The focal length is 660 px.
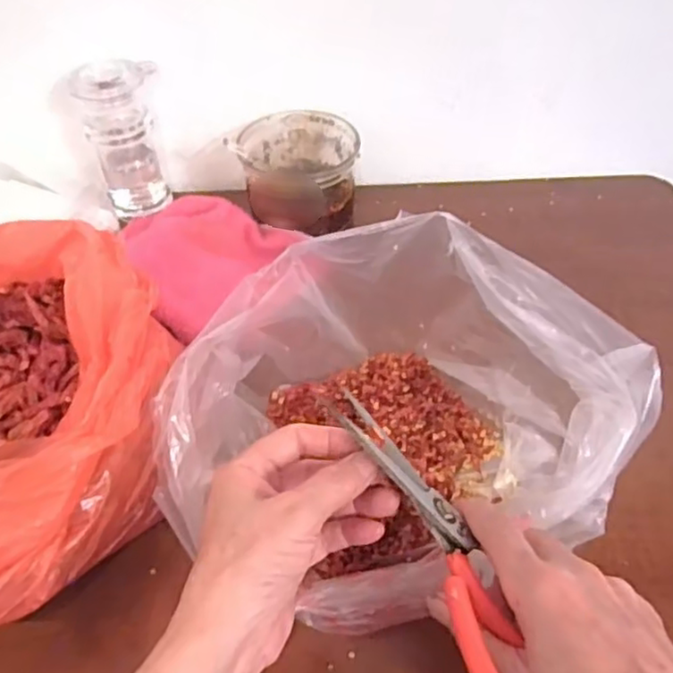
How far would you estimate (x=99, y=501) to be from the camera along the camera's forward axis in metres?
0.349

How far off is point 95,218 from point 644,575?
49.8 centimetres

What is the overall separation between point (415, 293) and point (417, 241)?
45mm

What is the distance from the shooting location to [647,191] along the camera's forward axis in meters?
0.645

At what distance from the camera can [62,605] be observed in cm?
37.7

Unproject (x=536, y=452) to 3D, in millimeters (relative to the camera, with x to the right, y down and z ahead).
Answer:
(128, 74, 421)

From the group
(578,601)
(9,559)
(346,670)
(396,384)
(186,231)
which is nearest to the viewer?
(578,601)

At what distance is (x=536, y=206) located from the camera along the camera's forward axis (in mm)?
631

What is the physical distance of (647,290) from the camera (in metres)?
0.542

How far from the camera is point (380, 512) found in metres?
0.335

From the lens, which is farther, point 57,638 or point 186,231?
point 186,231

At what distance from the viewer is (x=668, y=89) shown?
1292mm

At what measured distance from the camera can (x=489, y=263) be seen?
38.4 cm

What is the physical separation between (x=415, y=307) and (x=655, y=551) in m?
0.210

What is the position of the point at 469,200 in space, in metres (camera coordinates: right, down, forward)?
(0.128, -0.130, 0.634)

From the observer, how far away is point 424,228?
40.6cm

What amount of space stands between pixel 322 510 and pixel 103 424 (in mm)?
119

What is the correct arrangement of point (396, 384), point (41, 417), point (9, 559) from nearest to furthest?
point (9, 559)
point (41, 417)
point (396, 384)

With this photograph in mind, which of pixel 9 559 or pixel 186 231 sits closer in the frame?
pixel 9 559

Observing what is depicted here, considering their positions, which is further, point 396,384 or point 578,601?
point 396,384

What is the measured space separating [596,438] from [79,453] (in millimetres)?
259

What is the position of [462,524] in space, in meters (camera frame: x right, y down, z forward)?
(0.063, 0.094, 0.331)

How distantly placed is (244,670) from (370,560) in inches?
4.67
